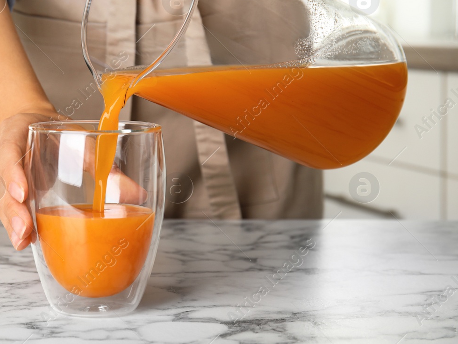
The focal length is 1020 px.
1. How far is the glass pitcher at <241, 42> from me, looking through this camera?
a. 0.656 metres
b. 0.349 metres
a
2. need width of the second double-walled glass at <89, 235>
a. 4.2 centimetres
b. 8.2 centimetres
b
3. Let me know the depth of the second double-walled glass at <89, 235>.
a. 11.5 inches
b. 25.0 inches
b
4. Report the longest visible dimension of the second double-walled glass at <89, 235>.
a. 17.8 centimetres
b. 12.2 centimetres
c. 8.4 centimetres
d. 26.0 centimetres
b
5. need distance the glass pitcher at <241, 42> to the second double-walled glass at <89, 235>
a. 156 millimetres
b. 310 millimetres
a
